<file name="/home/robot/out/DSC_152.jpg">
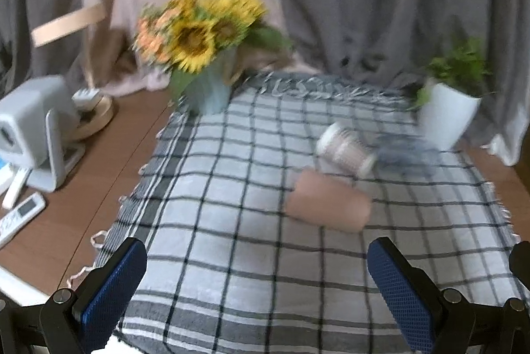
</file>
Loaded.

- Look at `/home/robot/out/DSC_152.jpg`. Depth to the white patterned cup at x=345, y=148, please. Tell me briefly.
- Somewhere near 43.3 centimetres.
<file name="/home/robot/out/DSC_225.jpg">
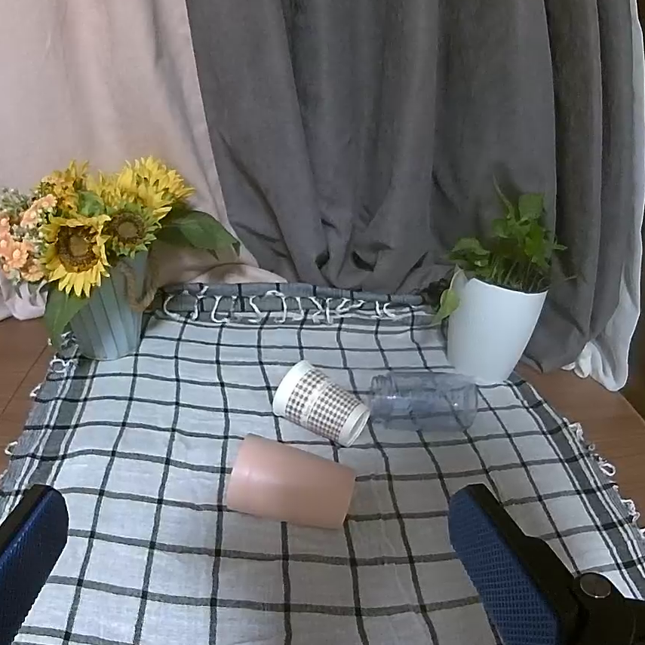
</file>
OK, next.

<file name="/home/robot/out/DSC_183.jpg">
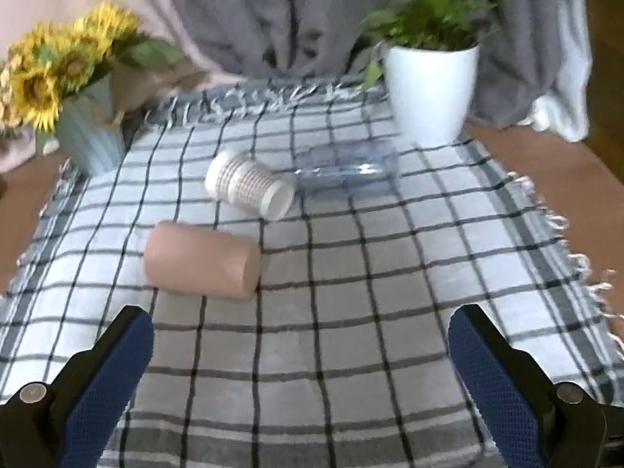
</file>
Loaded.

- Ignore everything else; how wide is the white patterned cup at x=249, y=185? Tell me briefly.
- Just about 5.9 centimetres.
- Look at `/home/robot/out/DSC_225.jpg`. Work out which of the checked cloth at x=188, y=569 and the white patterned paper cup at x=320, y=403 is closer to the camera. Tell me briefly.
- I'd say the checked cloth.
